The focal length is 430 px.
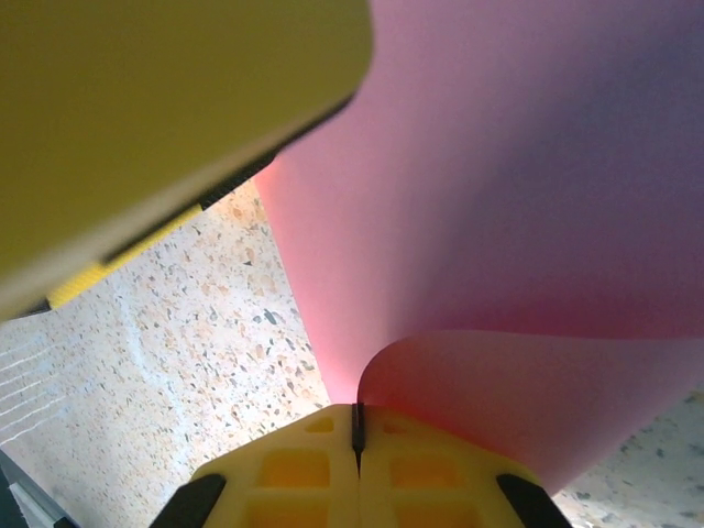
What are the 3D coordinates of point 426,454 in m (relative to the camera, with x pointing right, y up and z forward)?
(0.012, -0.030, 0.069)

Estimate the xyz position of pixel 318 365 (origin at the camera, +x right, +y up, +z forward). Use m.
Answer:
(-0.009, -0.026, 0.114)

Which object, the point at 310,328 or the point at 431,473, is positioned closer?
the point at 431,473

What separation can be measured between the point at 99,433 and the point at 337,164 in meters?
0.253

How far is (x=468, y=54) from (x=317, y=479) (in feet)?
0.239

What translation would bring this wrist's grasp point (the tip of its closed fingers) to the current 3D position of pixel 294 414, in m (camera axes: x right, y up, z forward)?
(-0.019, -0.009, 0.037)

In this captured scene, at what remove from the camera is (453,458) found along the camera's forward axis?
6.8cm

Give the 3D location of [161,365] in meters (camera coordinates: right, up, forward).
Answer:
(-0.077, -0.039, 0.172)

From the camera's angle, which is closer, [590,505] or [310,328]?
[590,505]

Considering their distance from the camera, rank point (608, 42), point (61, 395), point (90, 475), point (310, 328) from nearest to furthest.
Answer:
point (608, 42) < point (310, 328) < point (61, 395) < point (90, 475)

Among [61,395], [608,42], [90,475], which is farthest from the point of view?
[90,475]

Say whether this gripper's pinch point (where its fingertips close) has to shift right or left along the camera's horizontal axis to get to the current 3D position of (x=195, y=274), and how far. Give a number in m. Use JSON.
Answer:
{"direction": "left", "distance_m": 0.051}

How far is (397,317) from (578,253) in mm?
37

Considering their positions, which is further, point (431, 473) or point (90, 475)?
point (90, 475)

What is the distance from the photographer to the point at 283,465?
0.230ft

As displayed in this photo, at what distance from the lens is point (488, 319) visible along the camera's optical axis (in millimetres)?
80

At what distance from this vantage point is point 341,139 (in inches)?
3.43

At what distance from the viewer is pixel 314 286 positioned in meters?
0.106

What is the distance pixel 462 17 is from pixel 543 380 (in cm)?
5.9

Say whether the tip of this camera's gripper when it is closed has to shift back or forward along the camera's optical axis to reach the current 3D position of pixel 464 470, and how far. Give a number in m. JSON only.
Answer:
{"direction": "back", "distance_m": 0.029}

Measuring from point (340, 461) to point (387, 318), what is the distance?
34 mm

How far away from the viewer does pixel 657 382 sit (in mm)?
64

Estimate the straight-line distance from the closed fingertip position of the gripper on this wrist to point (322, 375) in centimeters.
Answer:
2.5

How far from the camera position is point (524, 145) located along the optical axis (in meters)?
0.068

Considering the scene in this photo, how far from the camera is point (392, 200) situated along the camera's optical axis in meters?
0.084

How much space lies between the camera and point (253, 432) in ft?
0.483

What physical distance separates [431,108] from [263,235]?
0.181 feet
